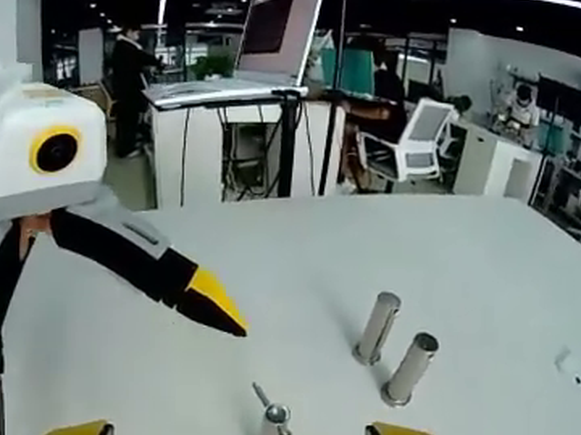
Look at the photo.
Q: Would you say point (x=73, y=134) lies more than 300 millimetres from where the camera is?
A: No.
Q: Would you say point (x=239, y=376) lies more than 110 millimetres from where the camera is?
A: Yes.
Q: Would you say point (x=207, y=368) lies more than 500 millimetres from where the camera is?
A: No.
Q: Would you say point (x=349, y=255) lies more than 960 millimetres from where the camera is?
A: No.
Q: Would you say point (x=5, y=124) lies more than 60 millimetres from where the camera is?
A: Yes.
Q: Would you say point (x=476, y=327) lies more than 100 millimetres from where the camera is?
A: Yes.
